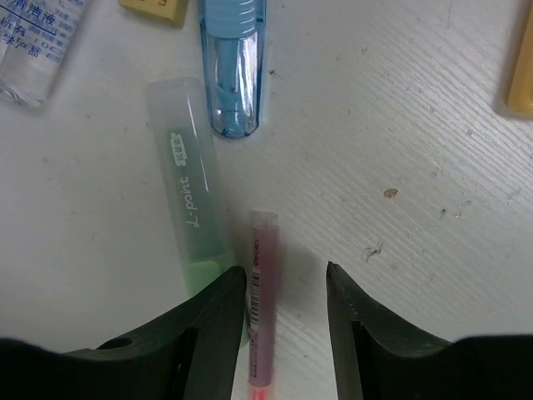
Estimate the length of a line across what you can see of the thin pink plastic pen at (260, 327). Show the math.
Actual size: about 1.1 cm
Opposite edges: (250, 327), (275, 328)
Apparent size = sqrt((275 - 250)^2 + (328 - 327)^2) = 25 px
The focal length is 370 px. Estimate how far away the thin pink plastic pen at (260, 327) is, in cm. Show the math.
Depth = focal length * actual size / apparent size = 370 * 1.1 / 25 = 16.3 cm
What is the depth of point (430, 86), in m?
0.147
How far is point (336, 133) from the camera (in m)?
0.152
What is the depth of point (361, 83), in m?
0.148
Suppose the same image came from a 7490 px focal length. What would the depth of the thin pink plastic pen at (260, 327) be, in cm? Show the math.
Depth = focal length * actual size / apparent size = 7490 * 1.1 / 25 = 329.6 cm
